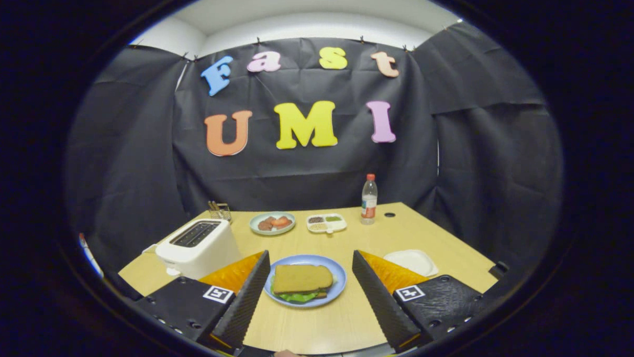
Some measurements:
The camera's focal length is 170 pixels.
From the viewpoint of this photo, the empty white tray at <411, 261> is 35.7 cm away.
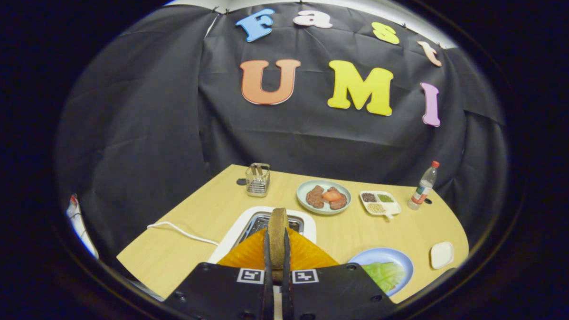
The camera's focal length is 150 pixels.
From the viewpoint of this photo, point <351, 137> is 70.5 cm away.
